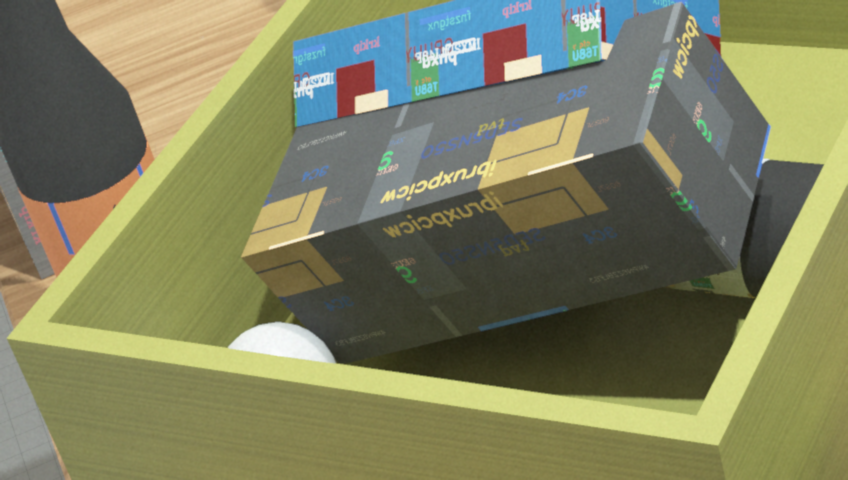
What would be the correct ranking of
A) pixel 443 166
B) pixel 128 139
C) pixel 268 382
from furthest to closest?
pixel 128 139, pixel 443 166, pixel 268 382

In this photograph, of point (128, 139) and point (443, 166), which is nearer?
point (443, 166)

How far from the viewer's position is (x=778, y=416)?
0.802 metres

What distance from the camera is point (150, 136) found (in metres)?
1.213

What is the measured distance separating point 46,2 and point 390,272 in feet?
0.594

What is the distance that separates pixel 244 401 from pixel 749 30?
0.402 metres

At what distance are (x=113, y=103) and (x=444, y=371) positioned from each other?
0.186 meters

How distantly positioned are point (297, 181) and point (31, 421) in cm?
131.3

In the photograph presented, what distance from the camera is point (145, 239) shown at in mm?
949

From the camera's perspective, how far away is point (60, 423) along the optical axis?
916mm

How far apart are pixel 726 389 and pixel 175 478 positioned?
9.72 inches

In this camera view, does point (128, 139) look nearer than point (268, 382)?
No

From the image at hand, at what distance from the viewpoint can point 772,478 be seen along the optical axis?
0.802m

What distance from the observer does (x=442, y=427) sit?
80.9 centimetres

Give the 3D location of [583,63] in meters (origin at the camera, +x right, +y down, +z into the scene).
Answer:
(0.063, -0.070, 0.896)

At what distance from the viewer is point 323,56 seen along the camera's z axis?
0.997 m

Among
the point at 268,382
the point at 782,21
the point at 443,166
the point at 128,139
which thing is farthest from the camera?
the point at 782,21

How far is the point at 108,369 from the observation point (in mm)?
877

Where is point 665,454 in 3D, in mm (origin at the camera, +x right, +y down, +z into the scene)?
(82, 73, 766)

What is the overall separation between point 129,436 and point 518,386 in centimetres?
17.7

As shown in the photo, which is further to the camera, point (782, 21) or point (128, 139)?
point (782, 21)

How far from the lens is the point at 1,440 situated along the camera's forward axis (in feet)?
7.261

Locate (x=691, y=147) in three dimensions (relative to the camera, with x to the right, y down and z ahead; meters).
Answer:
(0.103, -0.035, 0.868)
